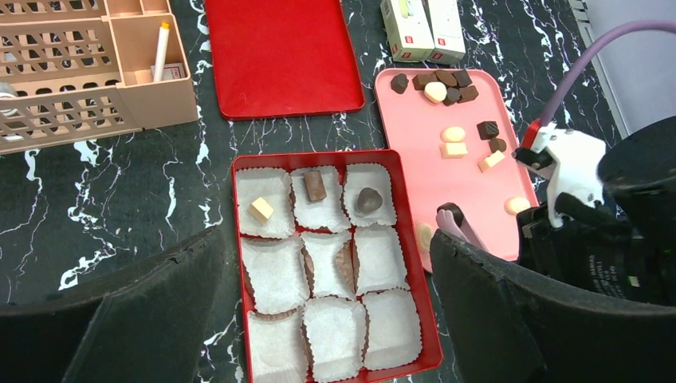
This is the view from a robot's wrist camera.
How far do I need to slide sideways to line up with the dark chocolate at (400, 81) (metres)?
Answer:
right by 0.104 metres
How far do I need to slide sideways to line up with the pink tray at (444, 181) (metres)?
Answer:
right by 0.164 metres
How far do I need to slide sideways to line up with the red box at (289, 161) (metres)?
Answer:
left by 0.047 metres
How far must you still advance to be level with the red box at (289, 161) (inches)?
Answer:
8.1 inches
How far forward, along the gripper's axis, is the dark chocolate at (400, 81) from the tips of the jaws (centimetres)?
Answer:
37.1 centimetres
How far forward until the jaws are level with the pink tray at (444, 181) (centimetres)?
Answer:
24.9 centimetres
